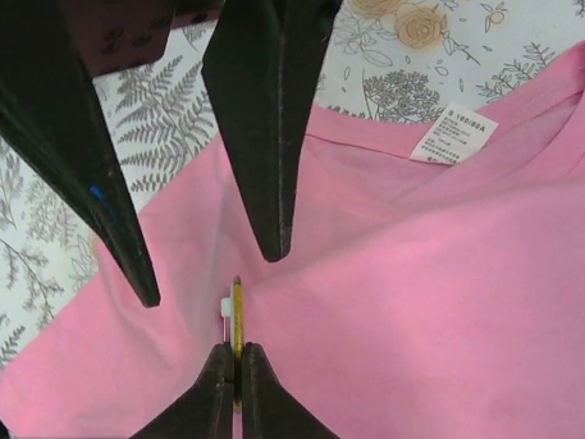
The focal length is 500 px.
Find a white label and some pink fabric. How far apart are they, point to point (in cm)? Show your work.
White label: at (458, 135), depth ≈ 28.9 cm
Pink fabric: at (479, 291), depth ≈ 24.5 cm
Offset across the image ≈ 9.1 cm
Depth offset = 28.9 − 24.5 = 4.4 cm
Straight-line distance = √(offset across the image² + depth offset²) = √(9.1² + 4.4²) = 10.1 cm
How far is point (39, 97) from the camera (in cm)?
10.7
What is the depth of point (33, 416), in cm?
33.7
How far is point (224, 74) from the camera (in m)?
0.16
